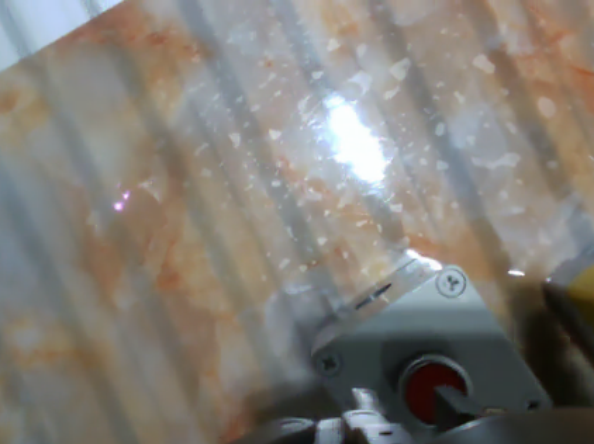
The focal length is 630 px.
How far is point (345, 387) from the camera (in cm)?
26.3
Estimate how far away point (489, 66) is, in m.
0.336
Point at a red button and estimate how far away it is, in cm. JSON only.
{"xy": [427, 374], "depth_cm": 24.8}
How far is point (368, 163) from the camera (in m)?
0.341
